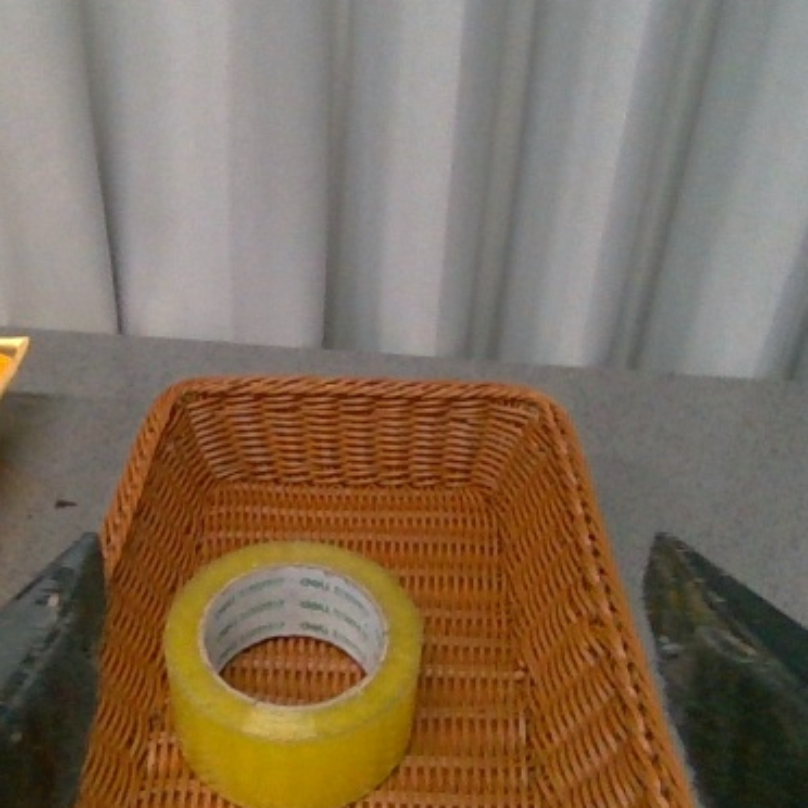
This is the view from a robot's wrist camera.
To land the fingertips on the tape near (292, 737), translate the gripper 0.7 cm left, 22.0 cm down and 13.7 cm forward.
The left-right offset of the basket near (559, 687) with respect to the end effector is 11.1 cm right.
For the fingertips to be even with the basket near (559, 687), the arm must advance 18.2 cm.
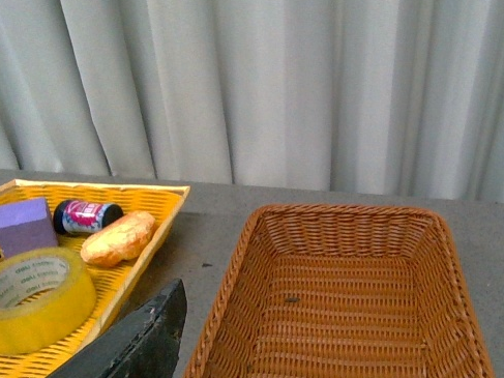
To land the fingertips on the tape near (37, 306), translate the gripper 28.4 cm left, 22.8 cm down and 22.0 cm forward.
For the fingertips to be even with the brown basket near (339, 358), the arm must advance 19.0 cm.
